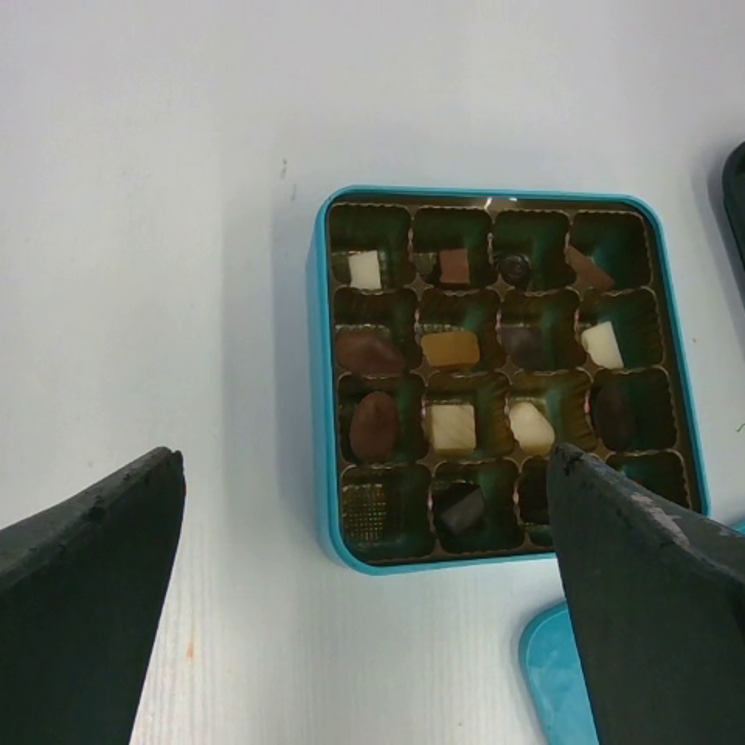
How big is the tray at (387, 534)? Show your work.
True span ≈ 18.1 cm
Edges: (496, 192), (515, 558)
Span in pixels = sqrt((515 - 496)^2 + (558 - 192)^2) = 366 px
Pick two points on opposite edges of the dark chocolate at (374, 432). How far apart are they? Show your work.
True span ≈ 3.4 cm
Edges: (374, 391), (374, 461)
Span in pixels = 461 - 391 = 70 px
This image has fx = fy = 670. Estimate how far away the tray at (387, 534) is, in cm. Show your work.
Depth = focal length * true span / span in pixels = 670 * 18.1 / 366 = 33.1 cm
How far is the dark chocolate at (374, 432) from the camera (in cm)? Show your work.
Depth = focal length * true span / span in pixels = 670 * 3.4 / 70 = 32.5 cm
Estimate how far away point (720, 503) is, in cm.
38.3
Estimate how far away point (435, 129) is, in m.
0.408
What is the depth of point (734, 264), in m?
0.423
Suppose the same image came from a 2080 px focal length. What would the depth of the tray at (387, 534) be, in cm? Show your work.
Depth = focal length * true span / span in pixels = 2080 * 18.1 / 366 = 102.9 cm
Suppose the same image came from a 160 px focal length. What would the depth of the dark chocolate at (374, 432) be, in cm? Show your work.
Depth = focal length * true span / span in pixels = 160 * 3.4 / 70 = 7.8 cm
